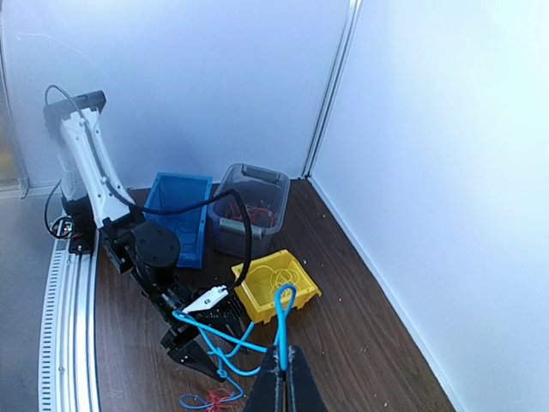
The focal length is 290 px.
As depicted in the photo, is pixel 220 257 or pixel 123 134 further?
pixel 123 134

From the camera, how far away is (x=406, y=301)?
685 mm

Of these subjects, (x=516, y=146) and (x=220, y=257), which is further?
(x=220, y=257)

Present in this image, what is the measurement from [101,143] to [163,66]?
0.431m

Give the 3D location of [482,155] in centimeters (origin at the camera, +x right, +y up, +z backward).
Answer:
(40.2, 9.5, -47.3)

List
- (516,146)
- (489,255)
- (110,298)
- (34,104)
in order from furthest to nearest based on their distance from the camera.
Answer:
(34,104) > (110,298) > (489,255) > (516,146)

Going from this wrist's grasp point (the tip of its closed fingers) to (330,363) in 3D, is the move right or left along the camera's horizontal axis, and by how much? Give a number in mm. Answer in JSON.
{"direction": "right", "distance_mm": 107}

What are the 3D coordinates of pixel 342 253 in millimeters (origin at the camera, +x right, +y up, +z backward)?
(182, -140, -808)

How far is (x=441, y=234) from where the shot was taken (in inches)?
22.93

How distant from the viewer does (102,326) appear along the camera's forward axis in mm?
488

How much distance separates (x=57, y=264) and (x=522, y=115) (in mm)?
1038

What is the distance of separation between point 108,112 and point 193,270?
0.510 m

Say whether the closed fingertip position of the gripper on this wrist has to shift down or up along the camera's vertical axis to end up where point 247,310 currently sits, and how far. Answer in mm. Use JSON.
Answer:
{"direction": "down", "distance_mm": 171}

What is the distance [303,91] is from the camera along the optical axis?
2.947 ft

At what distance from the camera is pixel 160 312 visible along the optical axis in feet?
1.197

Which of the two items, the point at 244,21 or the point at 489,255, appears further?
the point at 244,21

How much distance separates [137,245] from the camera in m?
0.316

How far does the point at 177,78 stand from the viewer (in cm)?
73.0

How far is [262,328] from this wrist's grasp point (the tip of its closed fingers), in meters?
0.535

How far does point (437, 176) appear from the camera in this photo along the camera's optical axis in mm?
585

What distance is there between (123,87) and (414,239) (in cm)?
86.7

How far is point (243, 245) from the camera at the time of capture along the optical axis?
676mm

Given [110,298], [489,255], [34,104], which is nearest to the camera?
[489,255]

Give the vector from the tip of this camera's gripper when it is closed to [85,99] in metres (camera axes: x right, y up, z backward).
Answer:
(-0.316, 0.225, -0.289)

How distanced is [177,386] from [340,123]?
85.2 centimetres

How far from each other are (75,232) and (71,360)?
33.9 cm

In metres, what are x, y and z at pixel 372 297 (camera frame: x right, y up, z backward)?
(0.244, -0.242, -0.703)
